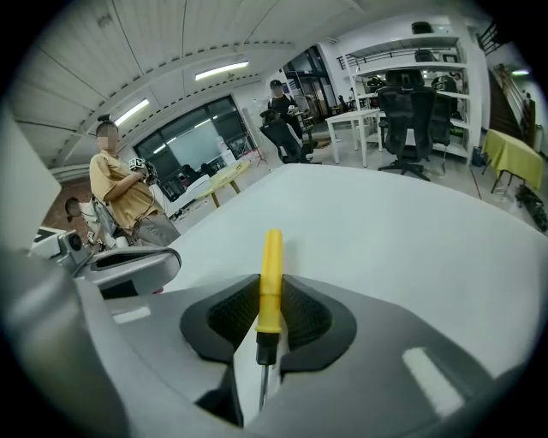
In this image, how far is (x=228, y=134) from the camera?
13.408ft

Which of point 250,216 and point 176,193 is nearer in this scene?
point 250,216

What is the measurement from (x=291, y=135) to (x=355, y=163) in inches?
45.32

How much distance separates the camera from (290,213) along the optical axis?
20.2cm

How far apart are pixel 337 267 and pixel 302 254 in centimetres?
4.1

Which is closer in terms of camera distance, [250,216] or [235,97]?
[250,216]

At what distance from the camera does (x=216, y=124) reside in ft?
12.427

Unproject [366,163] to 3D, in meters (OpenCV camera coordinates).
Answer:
(1.409, -0.757, 1.613)

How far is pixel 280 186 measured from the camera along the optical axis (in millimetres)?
287

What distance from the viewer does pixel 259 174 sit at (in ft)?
10.327

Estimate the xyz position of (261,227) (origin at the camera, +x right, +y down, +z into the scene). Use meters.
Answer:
(-0.016, 0.021, 0.207)

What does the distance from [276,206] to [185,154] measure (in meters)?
4.996

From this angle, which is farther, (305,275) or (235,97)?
(235,97)

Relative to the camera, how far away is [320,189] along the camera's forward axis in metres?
0.217

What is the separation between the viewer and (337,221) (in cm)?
15.1

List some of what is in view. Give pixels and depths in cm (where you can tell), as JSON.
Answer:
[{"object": "yellow handle", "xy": [271, 272], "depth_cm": 10.2}, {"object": "yellow shirt", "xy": [128, 207]}]

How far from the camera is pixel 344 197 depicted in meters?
0.178

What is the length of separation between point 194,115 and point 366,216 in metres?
5.406
